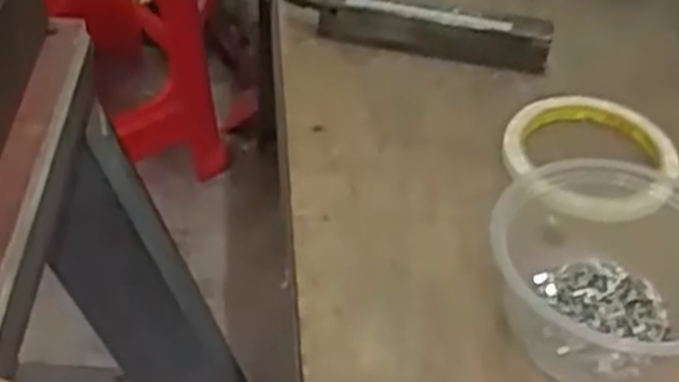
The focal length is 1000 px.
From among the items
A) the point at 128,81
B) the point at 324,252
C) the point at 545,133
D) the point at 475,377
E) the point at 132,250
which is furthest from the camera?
the point at 128,81

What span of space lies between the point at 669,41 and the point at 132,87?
3.193 feet

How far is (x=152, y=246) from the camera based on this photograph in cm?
87.2

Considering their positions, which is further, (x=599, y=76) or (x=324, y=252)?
(x=599, y=76)

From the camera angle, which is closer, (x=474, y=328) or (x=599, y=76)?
(x=474, y=328)

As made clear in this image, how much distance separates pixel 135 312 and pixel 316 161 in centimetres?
41.8

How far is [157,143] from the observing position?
1537 mm

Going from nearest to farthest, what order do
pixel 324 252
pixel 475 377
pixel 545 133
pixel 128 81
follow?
pixel 475 377, pixel 324 252, pixel 545 133, pixel 128 81

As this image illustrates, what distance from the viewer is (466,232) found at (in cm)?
53.2

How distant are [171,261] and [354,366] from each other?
45.5 cm

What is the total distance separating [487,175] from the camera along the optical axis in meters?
0.571

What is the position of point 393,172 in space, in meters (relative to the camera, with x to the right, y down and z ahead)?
(0.031, -0.011, 0.577)

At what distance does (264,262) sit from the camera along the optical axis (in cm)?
146.9

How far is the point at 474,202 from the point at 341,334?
0.384 ft

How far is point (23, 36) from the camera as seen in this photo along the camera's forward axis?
68.9 centimetres

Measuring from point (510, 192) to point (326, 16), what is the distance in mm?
212

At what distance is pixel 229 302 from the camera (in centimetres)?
148.8

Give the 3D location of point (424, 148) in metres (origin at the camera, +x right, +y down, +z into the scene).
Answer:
(0.050, -0.025, 0.590)

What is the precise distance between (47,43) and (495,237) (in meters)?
0.380

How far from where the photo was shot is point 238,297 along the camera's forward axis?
4.874 feet

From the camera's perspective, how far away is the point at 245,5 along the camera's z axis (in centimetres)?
165.3

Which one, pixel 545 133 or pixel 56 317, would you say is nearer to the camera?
pixel 545 133

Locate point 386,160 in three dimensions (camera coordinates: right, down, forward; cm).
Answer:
(2.7, -1.8, 58.4)
